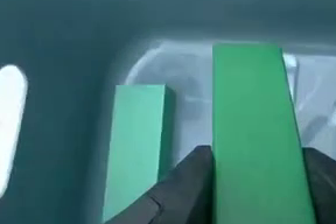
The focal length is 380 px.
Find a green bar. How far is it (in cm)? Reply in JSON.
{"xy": [256, 158], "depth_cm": 9.5}
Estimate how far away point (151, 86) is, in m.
0.170
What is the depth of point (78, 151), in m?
0.166
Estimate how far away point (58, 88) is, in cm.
15.0
